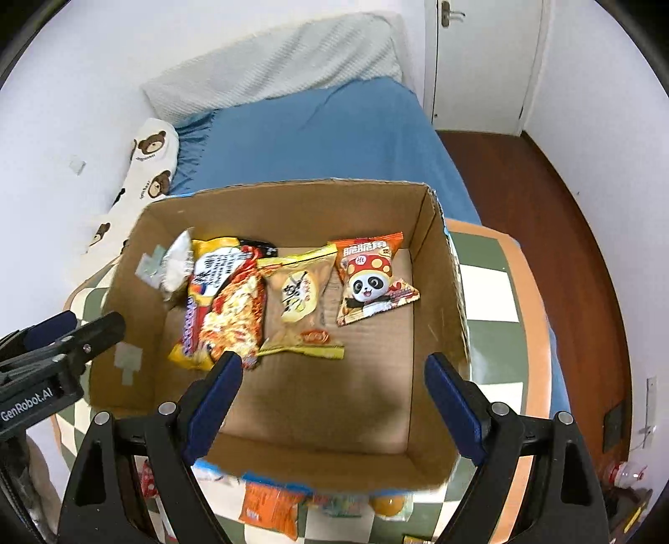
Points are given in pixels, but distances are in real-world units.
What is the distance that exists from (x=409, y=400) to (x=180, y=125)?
1757 millimetres

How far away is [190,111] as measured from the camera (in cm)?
114.5

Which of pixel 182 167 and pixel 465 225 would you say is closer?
pixel 465 225

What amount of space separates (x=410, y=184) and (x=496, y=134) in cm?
208.5

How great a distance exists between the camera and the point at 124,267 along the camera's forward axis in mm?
230

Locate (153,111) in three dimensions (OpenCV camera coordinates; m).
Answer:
(-1.156, -1.105, 1.070)

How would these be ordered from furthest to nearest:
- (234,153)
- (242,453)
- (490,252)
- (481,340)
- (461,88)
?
(461,88) > (234,153) > (490,252) > (481,340) > (242,453)

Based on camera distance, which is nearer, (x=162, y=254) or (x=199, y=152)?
(x=162, y=254)

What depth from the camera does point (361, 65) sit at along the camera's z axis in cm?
104.7

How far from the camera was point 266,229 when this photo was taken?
11.53 inches

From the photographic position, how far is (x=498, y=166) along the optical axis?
1.361 m

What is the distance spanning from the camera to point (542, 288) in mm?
1025

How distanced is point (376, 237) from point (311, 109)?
1086 mm

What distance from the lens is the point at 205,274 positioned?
0.279 metres

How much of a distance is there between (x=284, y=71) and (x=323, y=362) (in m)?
1.502

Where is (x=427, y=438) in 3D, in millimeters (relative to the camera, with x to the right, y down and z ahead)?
(79, 130, 178)

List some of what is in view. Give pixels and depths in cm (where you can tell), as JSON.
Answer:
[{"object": "orange panda snack", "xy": [372, 280], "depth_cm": 24.9}, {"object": "red-and-yellow noodle pack", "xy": [226, 301], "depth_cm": 25.8}, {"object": "open cardboard box", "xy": [443, 268], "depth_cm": 20.1}, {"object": "white door", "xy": [481, 63]}, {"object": "yellow packet", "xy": [301, 301], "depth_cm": 24.0}]

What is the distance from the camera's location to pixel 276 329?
26.8 cm
